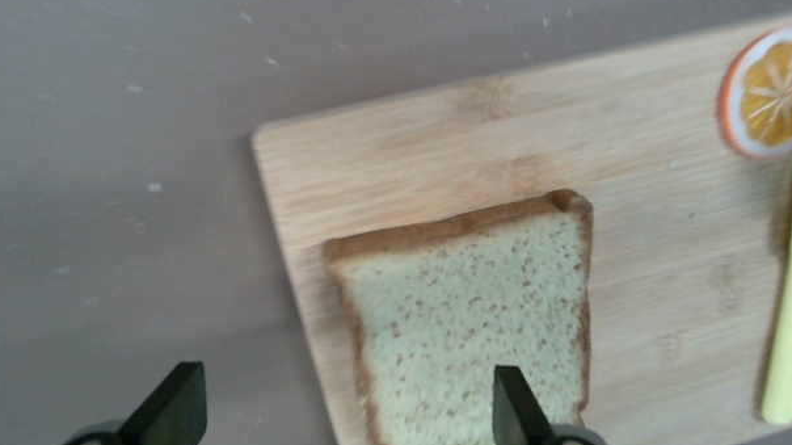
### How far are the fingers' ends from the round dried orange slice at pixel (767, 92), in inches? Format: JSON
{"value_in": 8.6}

